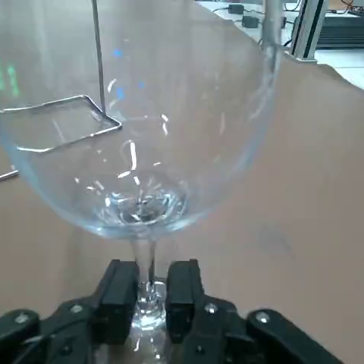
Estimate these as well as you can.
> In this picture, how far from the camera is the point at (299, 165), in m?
Roughly 0.320 m from the viewpoint.
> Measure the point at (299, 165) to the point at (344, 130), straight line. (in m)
Roughly 0.122 m.
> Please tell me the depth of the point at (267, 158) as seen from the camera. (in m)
It's about 0.326 m away.
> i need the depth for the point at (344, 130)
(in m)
I'd estimate 0.389 m.
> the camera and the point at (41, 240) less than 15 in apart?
Yep
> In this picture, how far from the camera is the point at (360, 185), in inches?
Roughly 11.6 in from the viewpoint.
